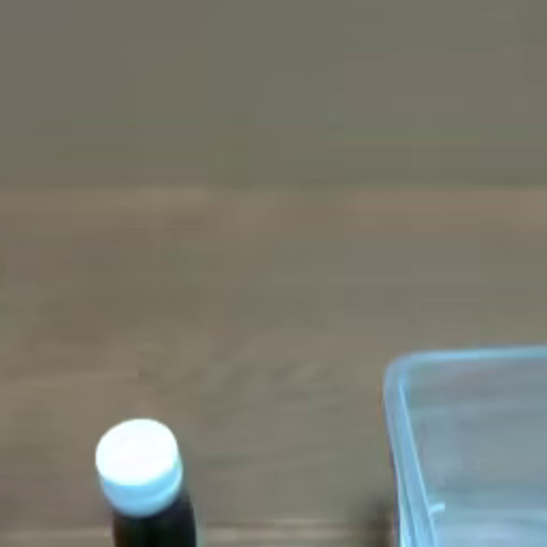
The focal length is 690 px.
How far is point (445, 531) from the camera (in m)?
0.36
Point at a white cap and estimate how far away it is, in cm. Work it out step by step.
Location: (137, 450)
Opposite edges: (129, 422), (150, 514)
Apparent size = sqrt((150 - 129)**2 + (514 - 422)**2) = 94 px
True size ~ 3.6 cm
Distance from the camera = focal length * true size / apparent size = 690 * 3.6 / 94 = 26.4 cm
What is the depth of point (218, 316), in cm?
48.7
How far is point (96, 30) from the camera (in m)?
0.55
